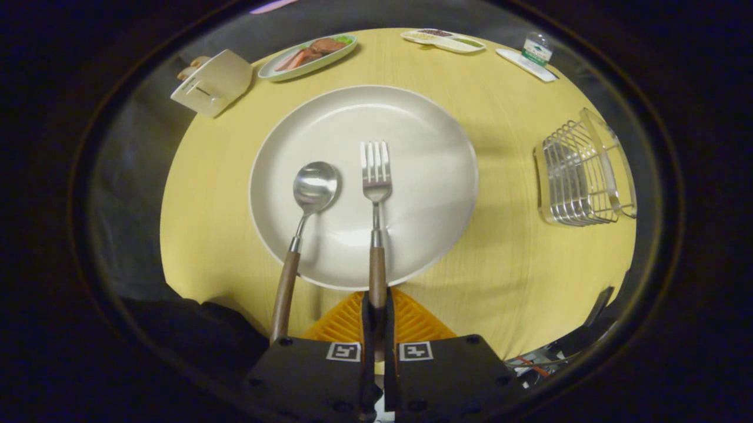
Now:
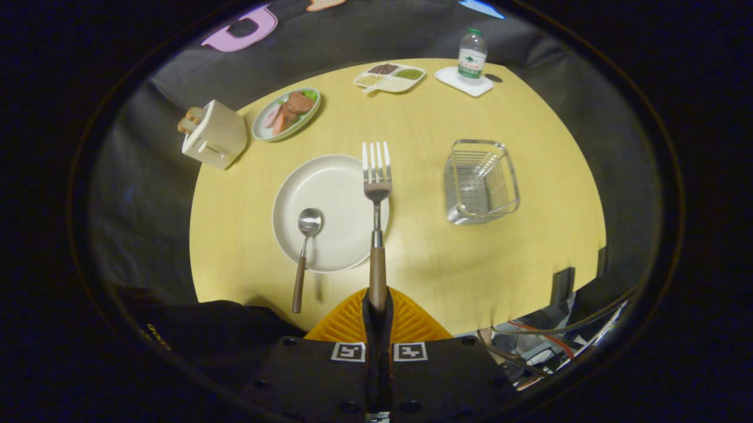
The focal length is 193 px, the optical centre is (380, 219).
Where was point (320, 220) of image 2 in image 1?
[335, 183]
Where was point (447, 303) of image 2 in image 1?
[506, 332]
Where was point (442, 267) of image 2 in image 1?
[516, 283]
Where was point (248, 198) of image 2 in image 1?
[231, 150]
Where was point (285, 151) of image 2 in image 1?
[294, 92]
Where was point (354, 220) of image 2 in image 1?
[395, 193]
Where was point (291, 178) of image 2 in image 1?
[296, 116]
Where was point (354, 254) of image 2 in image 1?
[390, 253]
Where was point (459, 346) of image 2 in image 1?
on the gripper
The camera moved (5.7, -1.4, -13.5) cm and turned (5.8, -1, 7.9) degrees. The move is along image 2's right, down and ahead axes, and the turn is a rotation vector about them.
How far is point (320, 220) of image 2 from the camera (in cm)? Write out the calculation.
Same point in image 1: (335, 183)
Lens distortion: small
Without the rotation = (335, 183) rotated by (-5.8, 1, -7.9) degrees = (336, 209)
Parallax in x = 336 − 320 = 16 px
Pixels from centre = 336 − 380 = -44 px
Depth = (focal length × move right − pixels from centre × move ahead) / parallax = (193 × 5.7 − (-44) × (-13.5)) / 16 = (1100.1 − 594) / 16 = 506.1 / 16 = 31.6 cm
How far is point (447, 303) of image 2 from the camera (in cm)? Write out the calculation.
Same point in image 1: (506, 332)
Lens distortion: too large to triangulate
Estimated depth ≈ 26.0 cm
